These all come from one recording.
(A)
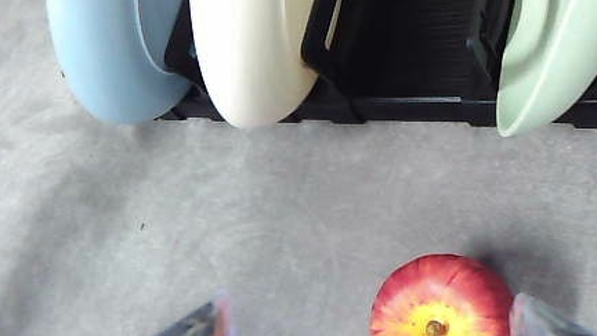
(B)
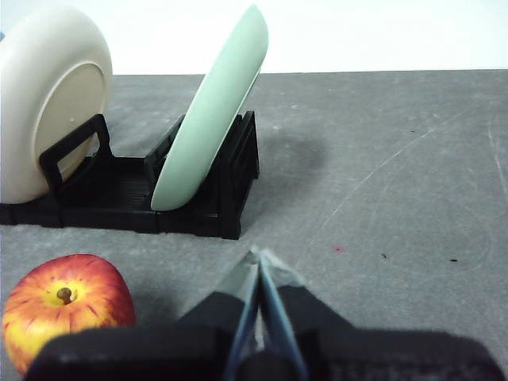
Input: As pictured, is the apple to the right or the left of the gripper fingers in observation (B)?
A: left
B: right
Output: A
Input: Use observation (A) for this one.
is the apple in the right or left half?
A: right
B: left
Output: A
